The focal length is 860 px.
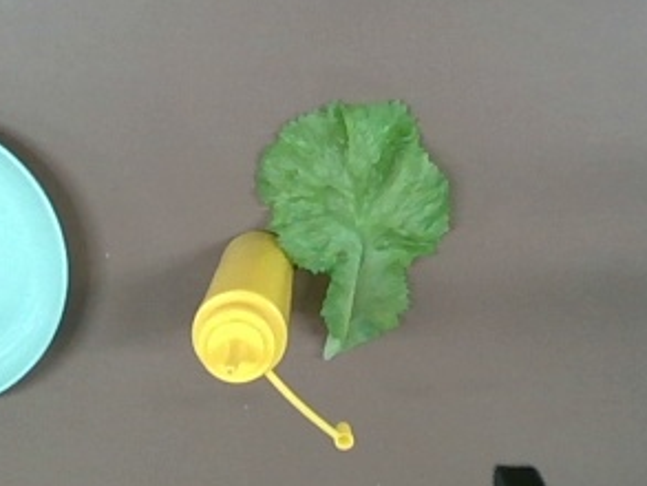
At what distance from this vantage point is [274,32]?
1.724 feet

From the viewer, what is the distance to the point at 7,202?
0.544 metres

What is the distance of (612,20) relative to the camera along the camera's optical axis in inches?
20.68

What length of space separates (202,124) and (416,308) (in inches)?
7.29

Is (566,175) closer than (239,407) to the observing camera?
Yes

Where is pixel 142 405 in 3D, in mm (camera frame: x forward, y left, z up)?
(590, 124, -110)

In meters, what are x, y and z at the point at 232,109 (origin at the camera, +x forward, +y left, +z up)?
(0.538, 0.058, 0.085)

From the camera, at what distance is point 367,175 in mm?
534

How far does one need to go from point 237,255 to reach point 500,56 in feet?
0.673

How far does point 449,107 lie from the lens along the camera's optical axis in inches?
21.21

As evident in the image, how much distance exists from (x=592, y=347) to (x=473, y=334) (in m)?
0.081

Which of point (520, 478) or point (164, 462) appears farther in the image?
point (164, 462)

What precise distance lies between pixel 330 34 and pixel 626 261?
0.799ft

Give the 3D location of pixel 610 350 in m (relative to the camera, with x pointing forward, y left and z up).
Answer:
(0.581, -0.191, -0.071)

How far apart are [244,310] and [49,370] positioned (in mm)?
226

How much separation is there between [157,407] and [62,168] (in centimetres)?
17.4

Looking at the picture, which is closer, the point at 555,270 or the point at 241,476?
the point at 555,270

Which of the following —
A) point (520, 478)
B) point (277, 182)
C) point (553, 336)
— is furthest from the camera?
point (553, 336)

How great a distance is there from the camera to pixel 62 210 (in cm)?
55.4

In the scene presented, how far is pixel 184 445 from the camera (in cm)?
59.7

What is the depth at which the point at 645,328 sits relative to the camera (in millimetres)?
577

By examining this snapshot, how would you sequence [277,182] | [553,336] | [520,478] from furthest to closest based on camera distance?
[553,336]
[277,182]
[520,478]

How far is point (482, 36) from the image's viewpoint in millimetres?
527
